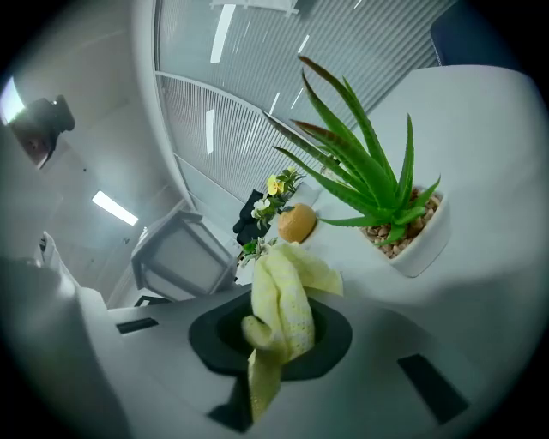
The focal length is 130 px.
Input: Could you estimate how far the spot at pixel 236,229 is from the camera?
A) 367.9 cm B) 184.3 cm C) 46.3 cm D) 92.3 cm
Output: B) 184.3 cm
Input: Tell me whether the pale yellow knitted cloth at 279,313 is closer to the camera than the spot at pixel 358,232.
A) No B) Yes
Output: B) Yes
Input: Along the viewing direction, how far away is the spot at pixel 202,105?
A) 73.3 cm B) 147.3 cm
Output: A) 73.3 cm
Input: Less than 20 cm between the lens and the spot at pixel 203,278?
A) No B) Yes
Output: B) Yes
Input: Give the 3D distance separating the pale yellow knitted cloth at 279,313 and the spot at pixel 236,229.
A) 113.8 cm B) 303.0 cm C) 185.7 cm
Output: C) 185.7 cm
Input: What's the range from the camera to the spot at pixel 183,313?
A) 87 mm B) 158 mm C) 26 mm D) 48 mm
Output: D) 48 mm
